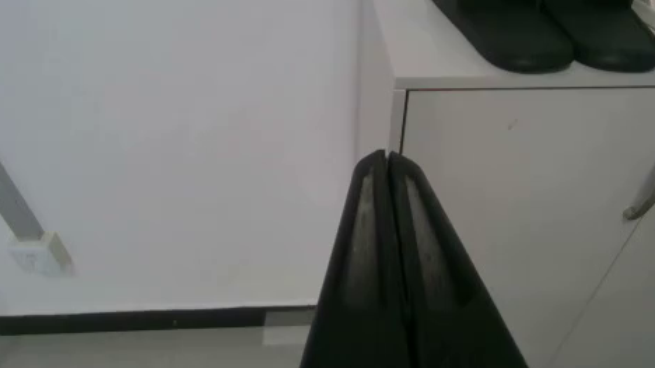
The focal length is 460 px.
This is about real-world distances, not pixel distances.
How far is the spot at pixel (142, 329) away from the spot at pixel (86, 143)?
About 40.7 cm
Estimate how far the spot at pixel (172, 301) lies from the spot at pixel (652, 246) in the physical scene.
About 70.6 cm
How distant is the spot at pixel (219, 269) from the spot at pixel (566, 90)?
About 60.8 cm
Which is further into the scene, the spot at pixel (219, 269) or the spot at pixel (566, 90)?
The spot at pixel (219, 269)
